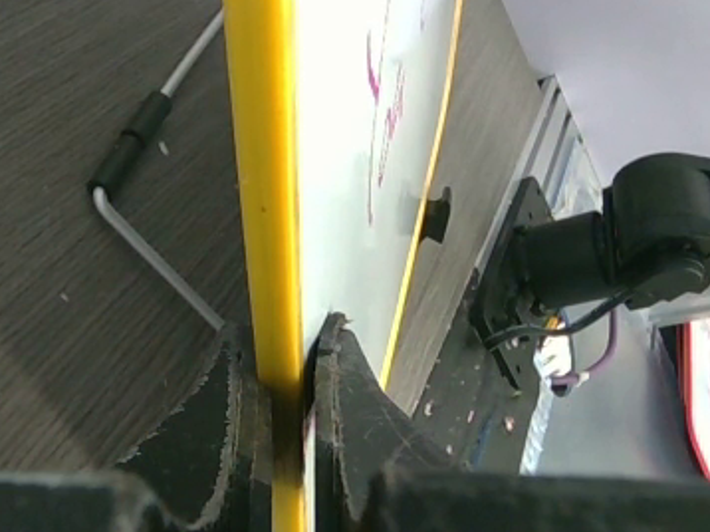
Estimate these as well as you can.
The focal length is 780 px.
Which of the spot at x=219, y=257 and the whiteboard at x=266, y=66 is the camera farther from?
spot at x=219, y=257
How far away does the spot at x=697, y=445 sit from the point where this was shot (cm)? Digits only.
82.6
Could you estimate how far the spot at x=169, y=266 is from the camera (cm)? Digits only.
28.7
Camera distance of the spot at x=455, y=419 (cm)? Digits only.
45.2
